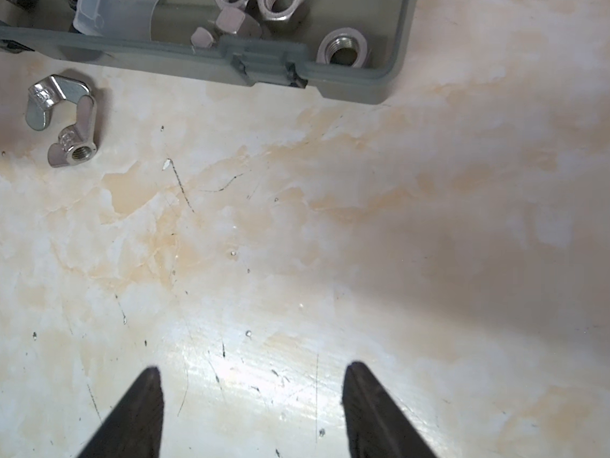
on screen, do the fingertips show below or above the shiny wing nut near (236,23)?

below

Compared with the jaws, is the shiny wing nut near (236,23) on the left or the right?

left

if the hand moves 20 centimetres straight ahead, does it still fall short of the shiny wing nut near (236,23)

no

